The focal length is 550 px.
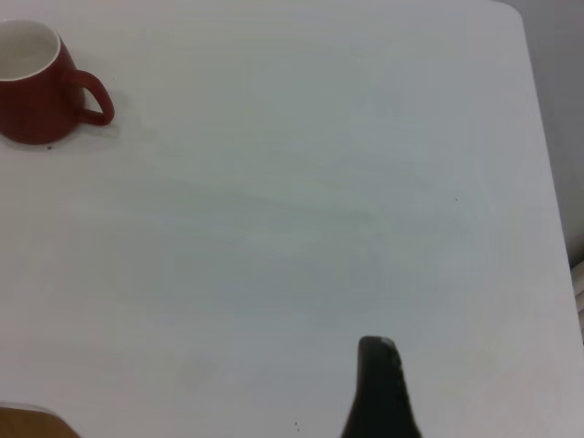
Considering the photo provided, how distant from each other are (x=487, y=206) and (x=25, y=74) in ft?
1.521

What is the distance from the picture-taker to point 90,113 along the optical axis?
21.77 inches

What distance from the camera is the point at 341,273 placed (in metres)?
0.517

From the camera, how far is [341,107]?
2.017ft

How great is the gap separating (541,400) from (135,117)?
469mm

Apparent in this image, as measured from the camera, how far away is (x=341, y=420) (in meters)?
0.453

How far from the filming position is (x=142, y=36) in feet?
2.098

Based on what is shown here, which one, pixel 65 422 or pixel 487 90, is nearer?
pixel 65 422

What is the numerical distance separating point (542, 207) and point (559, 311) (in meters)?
0.113

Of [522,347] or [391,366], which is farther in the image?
[522,347]

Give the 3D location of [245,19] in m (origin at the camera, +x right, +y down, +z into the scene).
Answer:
(-0.050, -0.244, 0.668)

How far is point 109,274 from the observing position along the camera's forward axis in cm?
49.7

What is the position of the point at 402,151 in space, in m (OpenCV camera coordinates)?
(0.123, -0.078, 0.592)

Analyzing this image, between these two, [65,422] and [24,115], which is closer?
[65,422]

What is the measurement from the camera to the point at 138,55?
625 mm

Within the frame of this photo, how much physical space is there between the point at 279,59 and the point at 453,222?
270 mm

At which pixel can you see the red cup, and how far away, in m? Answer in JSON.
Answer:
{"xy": [36, 88], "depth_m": 0.478}

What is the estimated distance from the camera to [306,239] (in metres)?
0.530
